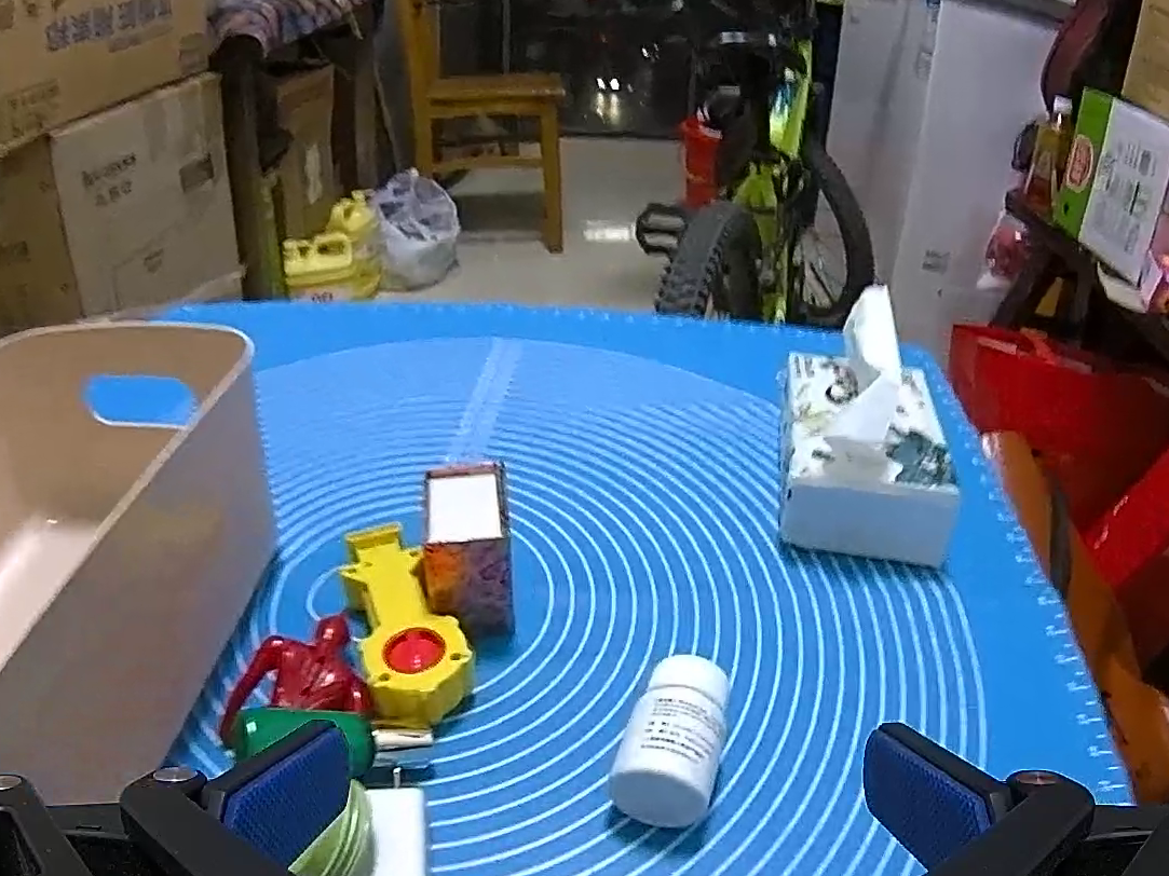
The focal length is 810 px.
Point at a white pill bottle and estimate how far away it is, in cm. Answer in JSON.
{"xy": [673, 742], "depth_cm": 28.0}
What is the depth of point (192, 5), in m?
0.852
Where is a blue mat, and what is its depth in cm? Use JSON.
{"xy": [624, 456], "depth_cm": 47.8}
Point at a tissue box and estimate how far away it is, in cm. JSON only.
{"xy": [872, 467], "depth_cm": 38.9}
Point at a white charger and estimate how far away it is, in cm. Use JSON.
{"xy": [397, 850], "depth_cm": 25.3}
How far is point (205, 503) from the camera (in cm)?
30.5
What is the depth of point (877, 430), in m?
0.372
